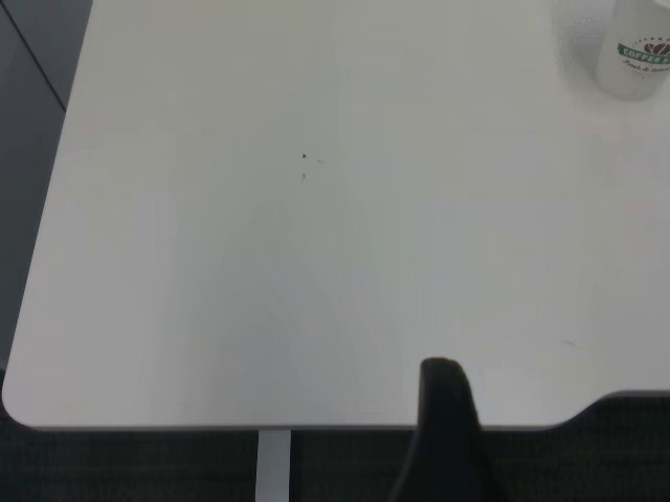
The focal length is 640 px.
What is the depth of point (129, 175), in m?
0.59
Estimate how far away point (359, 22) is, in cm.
66.5
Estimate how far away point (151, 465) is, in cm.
125.6
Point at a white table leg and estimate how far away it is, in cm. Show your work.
Location: (273, 464)
Edges: (256, 465), (289, 466)
Span in pixels = sqrt((289 - 256)^2 + (466 - 465)^2) = 33 px
Physical span ≈ 6.2 cm
Depth = focal length * physical span / span in pixels = 640 * 6.2 / 33 = 120.2 cm
